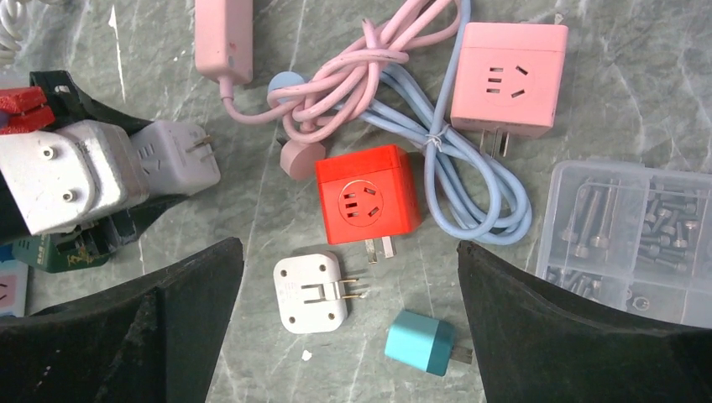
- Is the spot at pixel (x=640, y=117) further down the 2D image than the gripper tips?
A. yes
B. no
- B. no
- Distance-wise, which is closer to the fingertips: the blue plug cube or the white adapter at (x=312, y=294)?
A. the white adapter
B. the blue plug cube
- B. the blue plug cube
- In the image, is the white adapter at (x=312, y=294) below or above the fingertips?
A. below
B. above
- A. below
